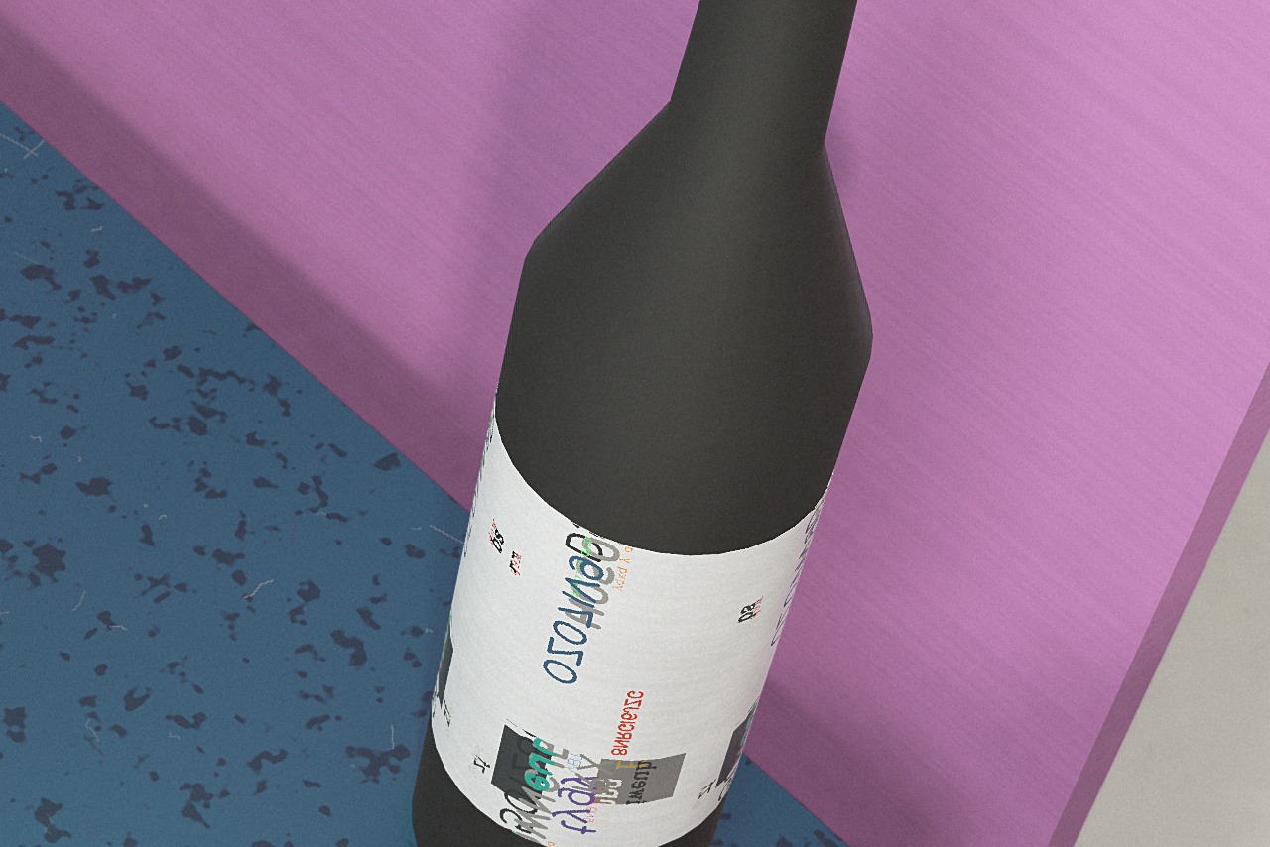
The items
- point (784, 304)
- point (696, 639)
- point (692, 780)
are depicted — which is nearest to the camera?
point (784, 304)

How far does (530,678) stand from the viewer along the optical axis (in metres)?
0.717

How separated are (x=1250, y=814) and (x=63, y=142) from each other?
1018mm

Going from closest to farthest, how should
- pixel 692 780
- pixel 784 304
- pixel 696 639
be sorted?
pixel 784 304 < pixel 696 639 < pixel 692 780

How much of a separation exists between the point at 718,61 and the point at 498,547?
141 millimetres

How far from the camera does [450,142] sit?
0.917 m

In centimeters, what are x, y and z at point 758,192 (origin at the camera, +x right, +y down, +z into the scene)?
(2.4, -4.5, 62.9)

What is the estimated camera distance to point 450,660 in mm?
748

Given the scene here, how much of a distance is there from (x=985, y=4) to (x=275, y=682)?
252 mm

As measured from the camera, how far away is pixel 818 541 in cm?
88.1

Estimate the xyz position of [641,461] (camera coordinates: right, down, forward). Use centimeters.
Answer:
(0.1, 0.8, 65.7)

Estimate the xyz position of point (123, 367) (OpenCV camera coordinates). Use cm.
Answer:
(-14.2, -1.6, 88.9)

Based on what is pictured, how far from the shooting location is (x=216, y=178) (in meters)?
1.014

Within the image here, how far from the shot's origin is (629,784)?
73.6cm

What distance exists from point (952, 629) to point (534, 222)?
0.547ft

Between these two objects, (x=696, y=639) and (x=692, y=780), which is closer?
(x=696, y=639)

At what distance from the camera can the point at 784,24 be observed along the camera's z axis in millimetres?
601

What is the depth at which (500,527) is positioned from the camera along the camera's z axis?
70.0 cm

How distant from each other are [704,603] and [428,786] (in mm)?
122

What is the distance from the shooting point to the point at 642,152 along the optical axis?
641mm

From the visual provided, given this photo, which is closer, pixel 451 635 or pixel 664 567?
pixel 664 567

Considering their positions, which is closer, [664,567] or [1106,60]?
[664,567]

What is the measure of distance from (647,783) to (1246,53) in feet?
0.698
